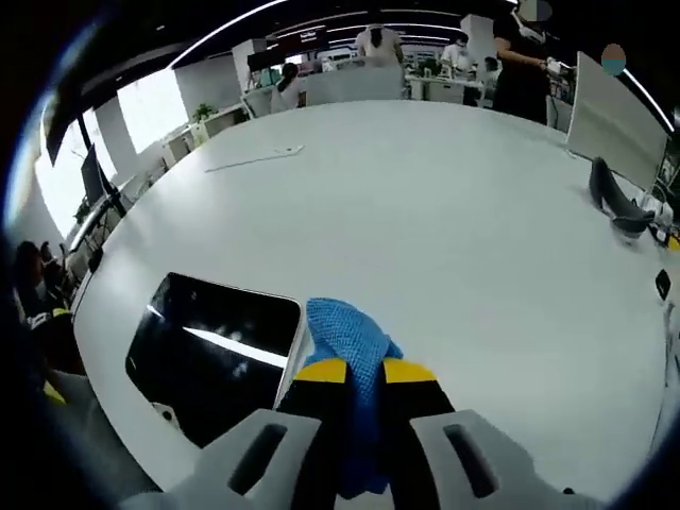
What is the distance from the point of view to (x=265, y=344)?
0.157 metres

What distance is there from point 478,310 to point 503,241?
95 mm

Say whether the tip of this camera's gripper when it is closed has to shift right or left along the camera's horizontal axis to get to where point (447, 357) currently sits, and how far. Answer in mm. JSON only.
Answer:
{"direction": "right", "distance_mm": 59}

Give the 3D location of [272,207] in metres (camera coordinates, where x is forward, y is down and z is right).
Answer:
(0.294, -0.071, -0.109)

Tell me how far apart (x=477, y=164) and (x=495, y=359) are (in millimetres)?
322

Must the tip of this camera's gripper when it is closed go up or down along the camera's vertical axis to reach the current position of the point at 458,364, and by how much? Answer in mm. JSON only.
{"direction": "down", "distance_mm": 22}

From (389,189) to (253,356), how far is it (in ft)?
0.817

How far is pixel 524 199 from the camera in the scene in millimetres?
245

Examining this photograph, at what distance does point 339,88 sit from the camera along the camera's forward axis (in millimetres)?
835

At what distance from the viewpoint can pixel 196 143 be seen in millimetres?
2788

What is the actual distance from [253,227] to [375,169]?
201 millimetres

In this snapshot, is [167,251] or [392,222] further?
[167,251]

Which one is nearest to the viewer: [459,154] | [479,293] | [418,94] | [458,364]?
[458,364]

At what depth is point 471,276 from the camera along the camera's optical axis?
0.181m

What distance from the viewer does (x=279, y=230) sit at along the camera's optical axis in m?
0.256

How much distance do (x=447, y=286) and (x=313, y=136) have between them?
48.8 cm

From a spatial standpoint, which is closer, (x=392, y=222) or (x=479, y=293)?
(x=479, y=293)

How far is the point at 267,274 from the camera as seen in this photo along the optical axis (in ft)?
0.697

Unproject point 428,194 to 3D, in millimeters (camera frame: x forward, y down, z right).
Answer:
(266, -81, 100)

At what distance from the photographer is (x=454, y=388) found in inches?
4.89

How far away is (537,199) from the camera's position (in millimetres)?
244

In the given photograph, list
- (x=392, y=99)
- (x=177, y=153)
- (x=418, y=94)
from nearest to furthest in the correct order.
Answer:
1. (x=392, y=99)
2. (x=418, y=94)
3. (x=177, y=153)

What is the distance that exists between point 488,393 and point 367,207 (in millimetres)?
230

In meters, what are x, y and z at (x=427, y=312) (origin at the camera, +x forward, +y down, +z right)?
(0.166, 0.043, 0.061)

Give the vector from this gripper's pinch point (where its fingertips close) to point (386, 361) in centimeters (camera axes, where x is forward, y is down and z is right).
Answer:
(-3.2, -0.7, 0.5)

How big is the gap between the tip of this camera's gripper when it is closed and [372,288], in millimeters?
67

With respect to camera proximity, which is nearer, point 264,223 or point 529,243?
point 529,243
